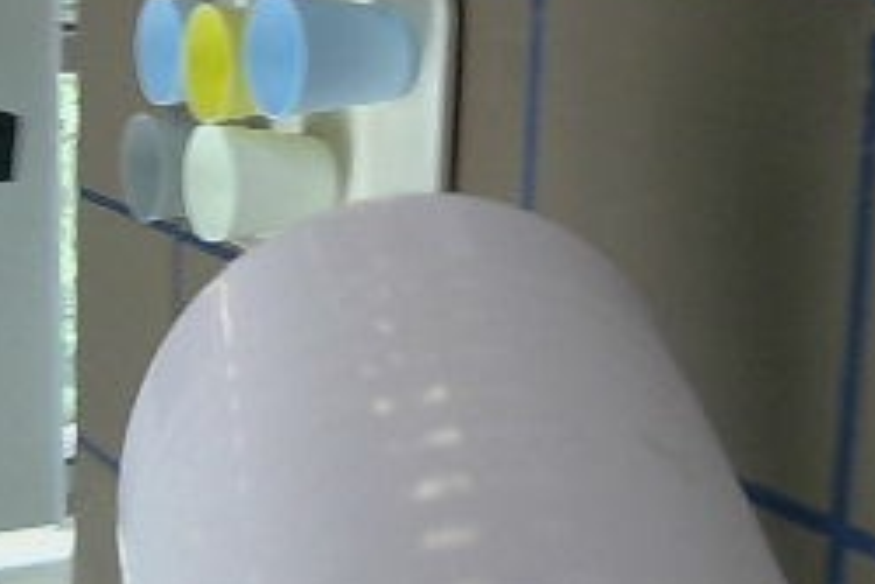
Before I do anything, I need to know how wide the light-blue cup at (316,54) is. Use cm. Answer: I'd say 6.2 cm.
